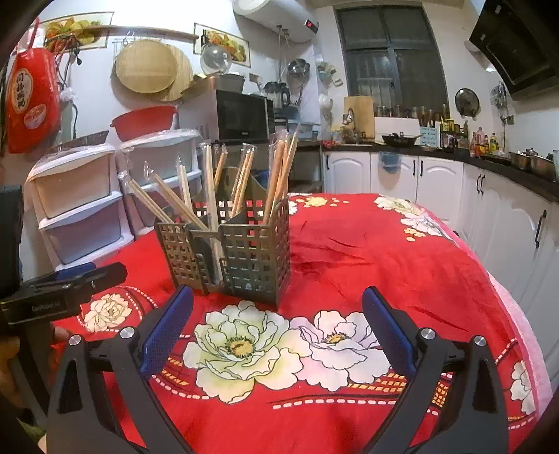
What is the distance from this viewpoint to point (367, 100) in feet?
5.939

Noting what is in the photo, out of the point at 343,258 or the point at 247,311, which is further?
the point at 343,258

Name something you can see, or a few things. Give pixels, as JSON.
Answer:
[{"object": "water heater", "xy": [279, 19]}, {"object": "red bag", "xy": [31, 99]}]

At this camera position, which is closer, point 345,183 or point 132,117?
point 132,117

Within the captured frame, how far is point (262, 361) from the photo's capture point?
0.177 m

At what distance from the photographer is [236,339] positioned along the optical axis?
20.3cm

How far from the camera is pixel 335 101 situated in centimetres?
198.1

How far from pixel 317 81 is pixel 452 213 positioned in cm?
176.3

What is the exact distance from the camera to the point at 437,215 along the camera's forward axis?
1.410 m

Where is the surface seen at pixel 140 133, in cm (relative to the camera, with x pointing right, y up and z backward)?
(-52.3, 36.7, -63.7)

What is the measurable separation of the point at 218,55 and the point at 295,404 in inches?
63.86

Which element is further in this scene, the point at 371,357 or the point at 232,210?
the point at 232,210

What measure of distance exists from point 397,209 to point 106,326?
2.195 ft

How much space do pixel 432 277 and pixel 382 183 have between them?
156.3cm

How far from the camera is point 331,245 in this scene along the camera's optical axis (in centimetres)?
36.5

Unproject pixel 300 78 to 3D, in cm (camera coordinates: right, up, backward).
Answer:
(23.2, 150.5, -173.8)

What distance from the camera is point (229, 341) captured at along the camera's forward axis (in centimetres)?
19.9

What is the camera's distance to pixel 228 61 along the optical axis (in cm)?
107.8
